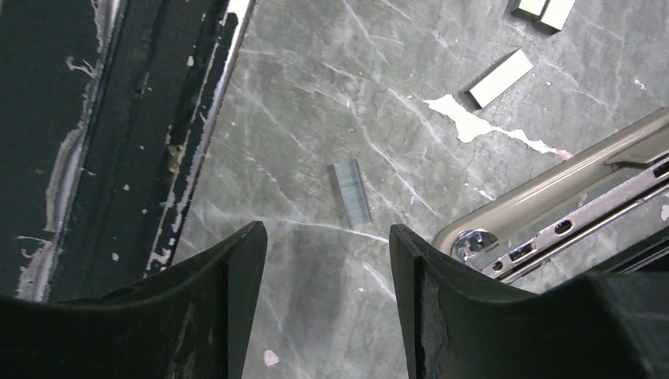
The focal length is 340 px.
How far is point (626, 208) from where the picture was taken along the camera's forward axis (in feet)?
0.540

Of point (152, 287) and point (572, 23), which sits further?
point (572, 23)

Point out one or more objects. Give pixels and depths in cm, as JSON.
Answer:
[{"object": "stapler", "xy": [544, 197], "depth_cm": 18.2}, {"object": "black mounting rail", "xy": [102, 118], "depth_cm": 18.3}]

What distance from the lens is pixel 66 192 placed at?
18.5cm

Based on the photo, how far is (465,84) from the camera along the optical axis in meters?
0.182

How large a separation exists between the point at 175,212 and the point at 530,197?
0.195m

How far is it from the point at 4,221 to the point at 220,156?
12.4 cm

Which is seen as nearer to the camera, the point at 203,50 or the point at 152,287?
the point at 152,287

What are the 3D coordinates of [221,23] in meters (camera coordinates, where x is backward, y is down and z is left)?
(-0.177, -0.086, 0.062)

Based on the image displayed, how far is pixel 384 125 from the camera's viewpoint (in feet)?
0.607

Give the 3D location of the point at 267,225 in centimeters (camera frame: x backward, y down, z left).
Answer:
(-19.2, 2.1, 4.1)

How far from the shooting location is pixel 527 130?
0.185 meters

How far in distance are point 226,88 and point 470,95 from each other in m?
0.130

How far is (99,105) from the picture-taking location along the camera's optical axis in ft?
0.592

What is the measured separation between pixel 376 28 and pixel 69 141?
0.570 ft

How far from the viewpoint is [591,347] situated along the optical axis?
1.36 inches

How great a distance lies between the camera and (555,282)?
0.648 feet

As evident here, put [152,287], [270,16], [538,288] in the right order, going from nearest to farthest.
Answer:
[152,287] < [270,16] < [538,288]
